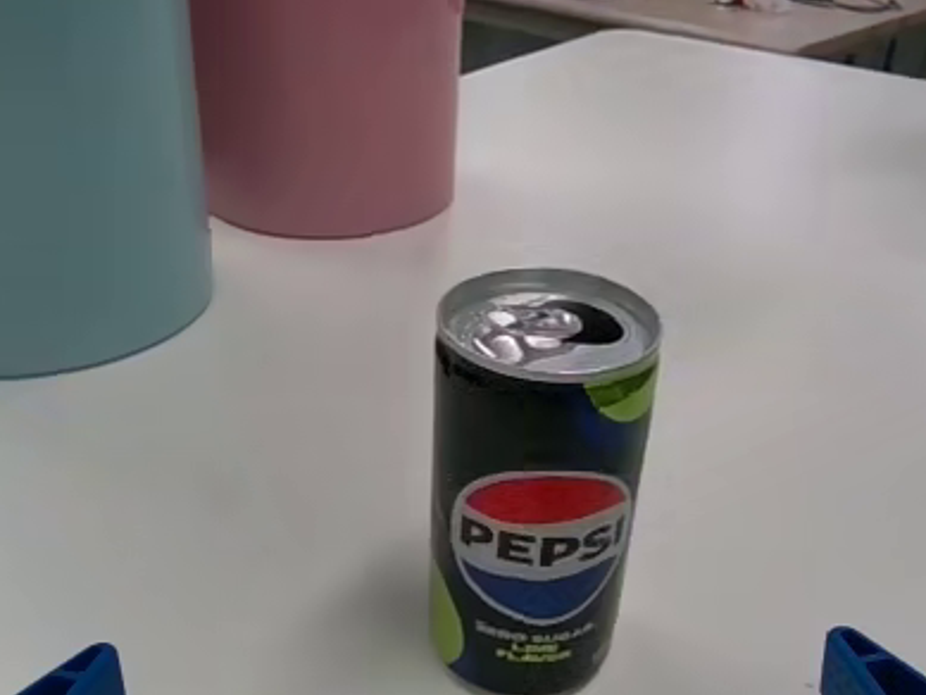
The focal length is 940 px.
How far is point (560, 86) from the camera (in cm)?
78.2
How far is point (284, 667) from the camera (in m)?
0.251
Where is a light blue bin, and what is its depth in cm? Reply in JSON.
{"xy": [58, 174], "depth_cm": 33.7}
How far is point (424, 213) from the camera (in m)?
0.524
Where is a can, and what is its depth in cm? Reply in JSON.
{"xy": [543, 412], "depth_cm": 19.9}
